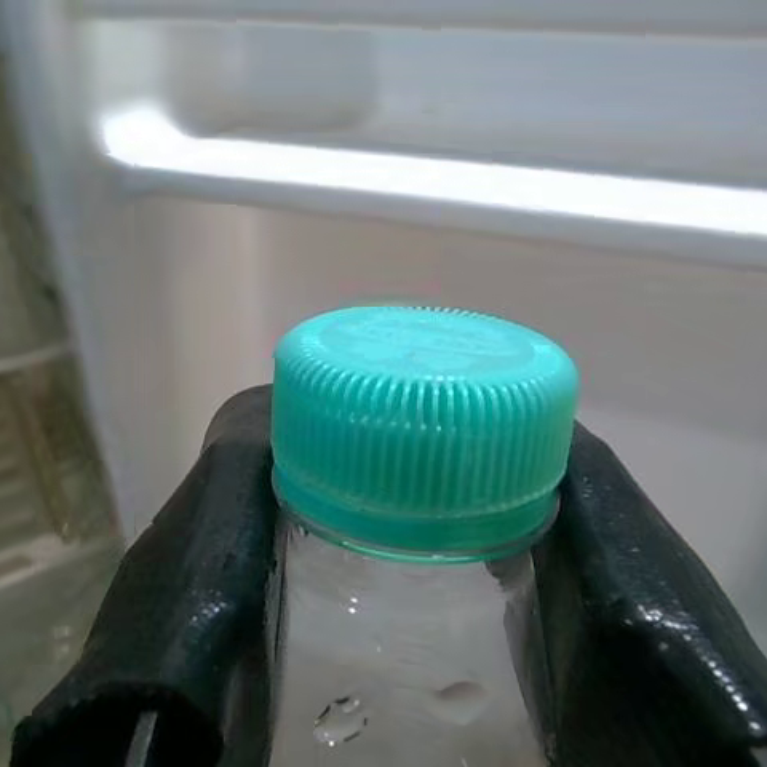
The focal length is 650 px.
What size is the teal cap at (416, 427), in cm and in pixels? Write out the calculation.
Actual span ~ 3.1 cm
Endpoints: (272, 420), (571, 436)
Span in pixels = sqrt((571 - 272)**2 + (436 - 420)**2) = 299 px
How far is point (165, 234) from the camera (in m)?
0.21
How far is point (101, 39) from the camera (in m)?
0.17
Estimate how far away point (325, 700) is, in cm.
7.2
